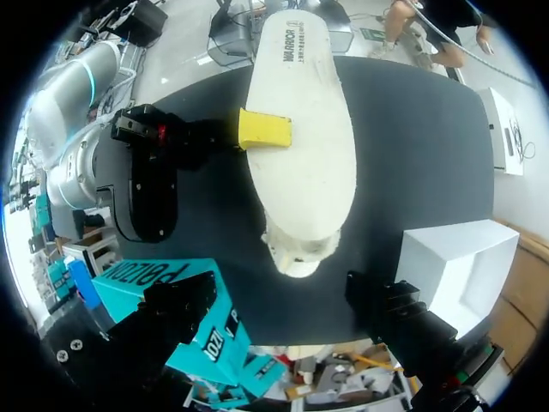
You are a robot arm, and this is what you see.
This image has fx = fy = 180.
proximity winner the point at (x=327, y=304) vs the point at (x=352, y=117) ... the point at (x=352, y=117)
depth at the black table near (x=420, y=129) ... 25.2 centimetres
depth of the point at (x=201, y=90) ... 28.5 centimetres
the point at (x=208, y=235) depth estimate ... 35.2 centimetres
